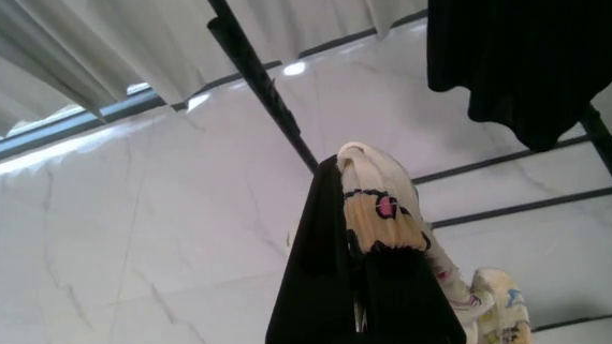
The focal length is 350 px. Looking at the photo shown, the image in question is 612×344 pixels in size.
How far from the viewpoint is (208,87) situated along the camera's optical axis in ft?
5.208

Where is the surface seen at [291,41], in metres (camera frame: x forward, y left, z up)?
(1.425, 0.058, 0.535)

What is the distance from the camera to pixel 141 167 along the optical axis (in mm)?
1495

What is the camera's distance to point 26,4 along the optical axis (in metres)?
1.210

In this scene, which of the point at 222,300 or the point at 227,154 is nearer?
the point at 222,300

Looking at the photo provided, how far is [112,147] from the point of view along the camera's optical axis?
1626 millimetres

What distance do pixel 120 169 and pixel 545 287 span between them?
1589 mm

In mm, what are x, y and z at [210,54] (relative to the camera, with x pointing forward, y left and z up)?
(1476, 399, 498)

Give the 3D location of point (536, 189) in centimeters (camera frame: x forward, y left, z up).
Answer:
(92.8, -62.9, -4.7)

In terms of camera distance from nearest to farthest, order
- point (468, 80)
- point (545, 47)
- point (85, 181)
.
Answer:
point (545, 47) → point (468, 80) → point (85, 181)

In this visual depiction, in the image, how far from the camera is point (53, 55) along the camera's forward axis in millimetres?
1378

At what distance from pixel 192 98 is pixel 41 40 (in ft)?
1.895

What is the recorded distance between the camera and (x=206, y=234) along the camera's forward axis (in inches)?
47.96

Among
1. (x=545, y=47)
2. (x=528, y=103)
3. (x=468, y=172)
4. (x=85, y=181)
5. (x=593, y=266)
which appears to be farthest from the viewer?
(x=85, y=181)

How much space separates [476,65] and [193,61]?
1.204 metres

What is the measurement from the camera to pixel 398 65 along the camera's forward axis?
1.311m

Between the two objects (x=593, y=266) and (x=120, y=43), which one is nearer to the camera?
(x=593, y=266)

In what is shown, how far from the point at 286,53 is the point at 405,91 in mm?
526

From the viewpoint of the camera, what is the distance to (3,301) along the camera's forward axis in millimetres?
1368

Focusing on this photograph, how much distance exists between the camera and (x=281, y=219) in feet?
3.779

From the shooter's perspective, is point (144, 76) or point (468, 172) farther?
point (144, 76)

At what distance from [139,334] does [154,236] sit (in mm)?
339

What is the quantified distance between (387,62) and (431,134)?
1.257 ft
